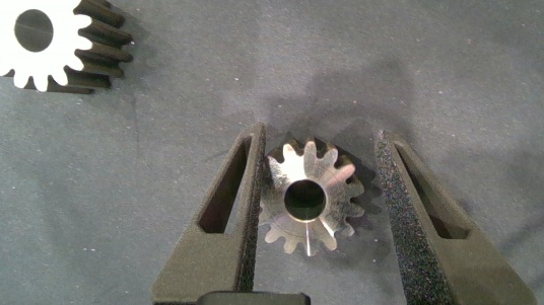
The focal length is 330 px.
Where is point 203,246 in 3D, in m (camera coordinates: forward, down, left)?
(0.075, 0.021, 0.015)

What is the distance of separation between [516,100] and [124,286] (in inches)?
7.50

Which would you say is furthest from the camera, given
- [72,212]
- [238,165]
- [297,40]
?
[72,212]

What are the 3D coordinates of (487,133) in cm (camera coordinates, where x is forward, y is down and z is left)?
(13.2, -0.8, -9.0)

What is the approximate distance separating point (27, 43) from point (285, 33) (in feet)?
0.302

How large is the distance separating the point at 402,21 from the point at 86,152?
0.143 m

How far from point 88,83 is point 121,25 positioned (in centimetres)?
2.7

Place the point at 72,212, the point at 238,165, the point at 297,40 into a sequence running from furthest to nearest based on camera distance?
1. the point at 72,212
2. the point at 297,40
3. the point at 238,165

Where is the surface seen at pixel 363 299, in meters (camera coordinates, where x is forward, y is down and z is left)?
(0.148, 0.067, -0.042)

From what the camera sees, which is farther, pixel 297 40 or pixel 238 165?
pixel 297 40

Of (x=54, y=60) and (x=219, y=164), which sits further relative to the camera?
(x=219, y=164)

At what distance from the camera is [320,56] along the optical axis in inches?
5.18

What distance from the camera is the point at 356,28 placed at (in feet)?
0.423

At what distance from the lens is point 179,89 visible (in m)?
0.139

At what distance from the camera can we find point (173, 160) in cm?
14.4

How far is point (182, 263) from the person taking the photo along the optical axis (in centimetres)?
7.2

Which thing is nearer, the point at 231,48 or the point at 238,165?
the point at 238,165

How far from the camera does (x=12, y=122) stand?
0.486 ft

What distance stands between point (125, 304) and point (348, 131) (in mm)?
131

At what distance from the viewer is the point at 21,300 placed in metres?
0.162

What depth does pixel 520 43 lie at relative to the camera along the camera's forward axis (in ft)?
0.408

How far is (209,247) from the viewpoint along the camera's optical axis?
0.075m

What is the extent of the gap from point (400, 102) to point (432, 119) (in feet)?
0.051
